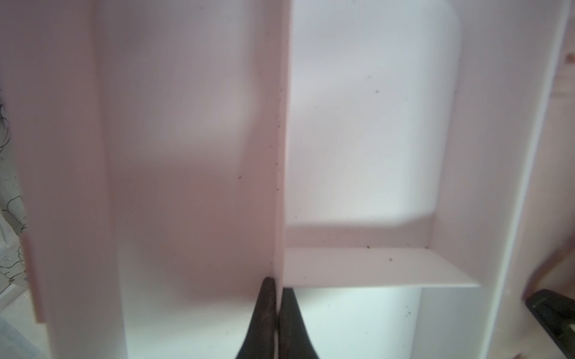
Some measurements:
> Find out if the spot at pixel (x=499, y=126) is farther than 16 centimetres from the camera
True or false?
false
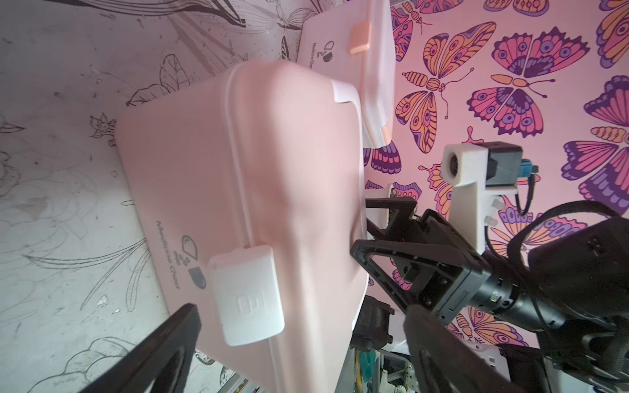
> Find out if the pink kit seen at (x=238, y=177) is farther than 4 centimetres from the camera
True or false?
true
